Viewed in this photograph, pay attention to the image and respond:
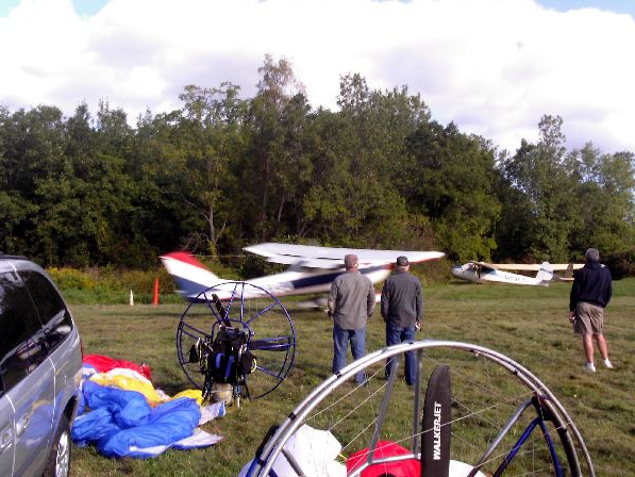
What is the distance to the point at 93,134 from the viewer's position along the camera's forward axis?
4330 cm

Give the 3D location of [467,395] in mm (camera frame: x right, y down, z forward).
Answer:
(1737, 1816, 7142)

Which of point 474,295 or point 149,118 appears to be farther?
point 149,118

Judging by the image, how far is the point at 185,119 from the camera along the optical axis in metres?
46.0

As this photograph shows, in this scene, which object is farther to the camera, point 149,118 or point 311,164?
point 149,118

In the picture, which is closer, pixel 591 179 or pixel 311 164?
pixel 311 164

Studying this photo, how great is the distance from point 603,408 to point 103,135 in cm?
4231

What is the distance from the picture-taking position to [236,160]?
127 feet

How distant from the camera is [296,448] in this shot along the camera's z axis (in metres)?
4.05

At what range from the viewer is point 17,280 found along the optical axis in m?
4.10

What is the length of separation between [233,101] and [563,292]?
26821 millimetres

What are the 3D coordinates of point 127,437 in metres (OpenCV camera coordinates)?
(-1.63, 1.70, 5.29)

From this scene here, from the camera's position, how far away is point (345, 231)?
35.4 meters

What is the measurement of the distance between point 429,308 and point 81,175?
2966 cm

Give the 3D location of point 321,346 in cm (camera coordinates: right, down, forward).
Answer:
(7, 187, 1066)

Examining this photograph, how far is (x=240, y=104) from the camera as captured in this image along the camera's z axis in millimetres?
44276

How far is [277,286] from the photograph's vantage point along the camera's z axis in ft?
49.1

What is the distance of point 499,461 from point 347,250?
10849 mm

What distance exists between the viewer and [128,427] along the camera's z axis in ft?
18.4

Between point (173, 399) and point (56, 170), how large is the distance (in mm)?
37702

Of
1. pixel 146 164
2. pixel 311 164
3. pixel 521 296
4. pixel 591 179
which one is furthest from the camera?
pixel 591 179

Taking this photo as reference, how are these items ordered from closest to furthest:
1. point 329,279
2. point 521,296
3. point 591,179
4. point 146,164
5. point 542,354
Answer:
point 542,354
point 329,279
point 521,296
point 146,164
point 591,179

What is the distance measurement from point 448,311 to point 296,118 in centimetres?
1995
